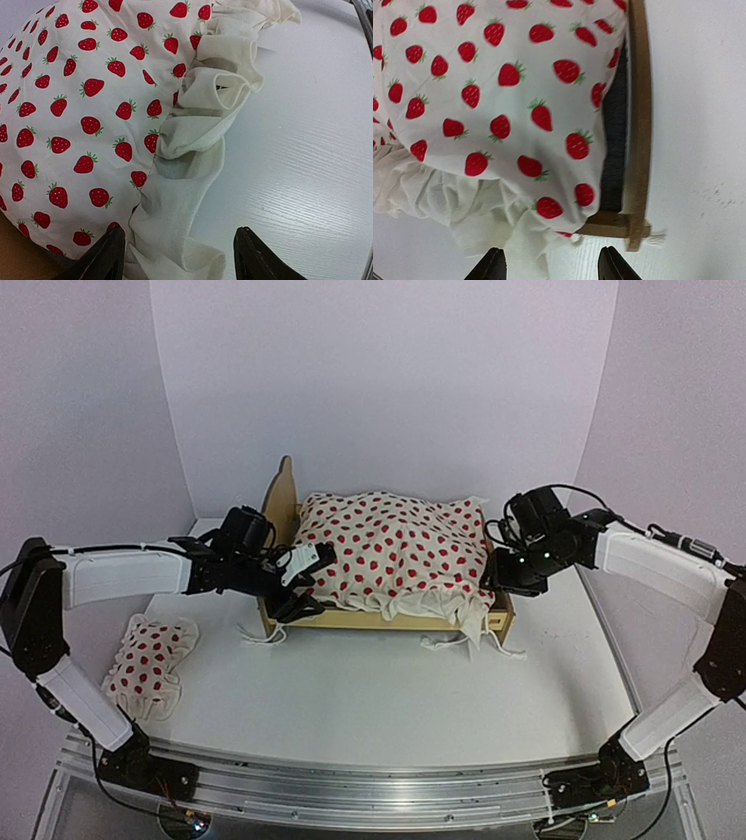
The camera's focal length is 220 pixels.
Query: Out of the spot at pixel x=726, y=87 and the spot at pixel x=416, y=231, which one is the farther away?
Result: The spot at pixel x=416, y=231
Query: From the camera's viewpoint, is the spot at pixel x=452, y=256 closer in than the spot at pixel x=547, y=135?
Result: No
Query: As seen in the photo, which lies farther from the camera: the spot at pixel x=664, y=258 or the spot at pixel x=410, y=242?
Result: The spot at pixel x=410, y=242
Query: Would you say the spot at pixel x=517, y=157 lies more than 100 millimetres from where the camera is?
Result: Yes
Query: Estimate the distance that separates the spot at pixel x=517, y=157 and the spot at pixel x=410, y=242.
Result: 336 millimetres
